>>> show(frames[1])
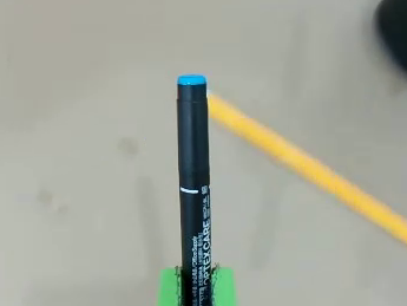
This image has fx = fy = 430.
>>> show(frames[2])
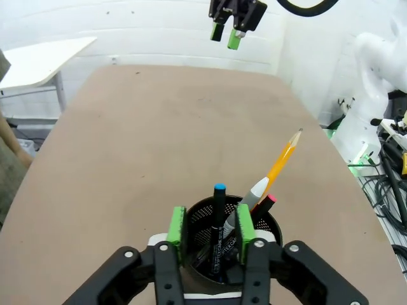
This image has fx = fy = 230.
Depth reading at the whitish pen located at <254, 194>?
approx. 17.8 centimetres
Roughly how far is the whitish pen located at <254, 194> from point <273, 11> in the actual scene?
approx. 153.3 centimetres
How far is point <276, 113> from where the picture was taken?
approx. 51.6 centimetres
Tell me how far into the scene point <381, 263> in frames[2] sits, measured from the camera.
approx. 24.1 centimetres
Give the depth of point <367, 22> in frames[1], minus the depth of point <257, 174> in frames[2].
-7.2 centimetres
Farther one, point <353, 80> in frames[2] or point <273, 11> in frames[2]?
point <353, 80> in frames[2]
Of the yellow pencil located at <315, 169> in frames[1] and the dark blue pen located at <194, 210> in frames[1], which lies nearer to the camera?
the dark blue pen
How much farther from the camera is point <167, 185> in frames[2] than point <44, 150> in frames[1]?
6.7 centimetres
